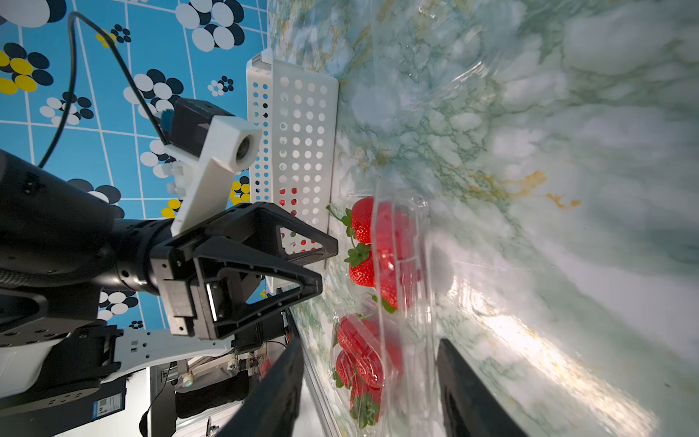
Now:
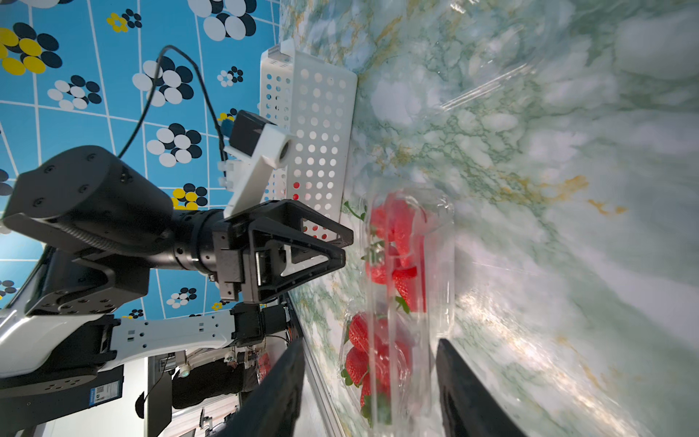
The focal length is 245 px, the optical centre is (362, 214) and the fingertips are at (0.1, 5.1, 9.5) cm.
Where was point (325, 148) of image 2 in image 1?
[309, 153]
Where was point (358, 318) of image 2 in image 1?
[346, 320]
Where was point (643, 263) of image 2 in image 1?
[598, 254]
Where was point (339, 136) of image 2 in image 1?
[323, 141]
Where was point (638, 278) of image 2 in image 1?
[594, 268]
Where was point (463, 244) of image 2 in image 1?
[439, 242]
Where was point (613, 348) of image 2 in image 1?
[577, 339]
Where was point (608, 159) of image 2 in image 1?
[562, 154]
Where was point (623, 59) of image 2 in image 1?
[570, 56]
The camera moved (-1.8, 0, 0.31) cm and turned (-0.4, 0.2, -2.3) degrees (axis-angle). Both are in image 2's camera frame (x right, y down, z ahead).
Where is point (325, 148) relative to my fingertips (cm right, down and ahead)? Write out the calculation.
Same point in image 1: (309, 153)
Lens distortion: small
With the camera's turn undone = (309, 153) rotated by (0.4, -0.2, 2.3) degrees = (311, 149)
Shift in x = 311 - 325 = -14 px
Pixels from centre = 311 - 362 = -51 px
Depth = (focal length × move right - pixels from centre × move ahead) / shift = (245 × (-1.8) - (-51) × 0.31) / (-14) = (-441 - (-15.81)) / (-14) = -425.19 / (-14) = 30.4 cm
Right of the camera ≈ -4.6 cm
Down from the camera ≈ -7.6 cm
From the fingertips = (right, down, depth) - fingertips = (-4.6, -7.6, 30.4) - (0.1, 5.1, 9.5) = (-4.7, -12.7, 20.9) cm
If I closed now, would that point be between the fingertips? no
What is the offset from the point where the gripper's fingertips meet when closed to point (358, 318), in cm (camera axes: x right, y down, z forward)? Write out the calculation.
Same point in image 1: (346, 320)
Lens distortion: small
With the camera's turn undone = (346, 320) rotated by (0.4, -0.2, 2.3) degrees = (341, 317)
Shift in x = 341 - 358 = -17 px
Pixels from centre = 341 - 362 = -21 px
Depth = (focal length × move right - pixels from centre × move ahead) / shift = (245 × (-1.8) - (-21) × 0.31) / (-17) = (-441 - (-6.51)) / (-17) = -434.49 / (-17) = 25.6 cm
Right of the camera ≈ -0.4 cm
Down from the camera ≈ 10.2 cm
From the fingertips = (right, down, depth) - fingertips = (-0.4, 10.2, 25.6) - (0.1, 5.1, 9.5) = (-0.5, 5.1, 16.1) cm
If I closed now, would that point be between the fingertips? no
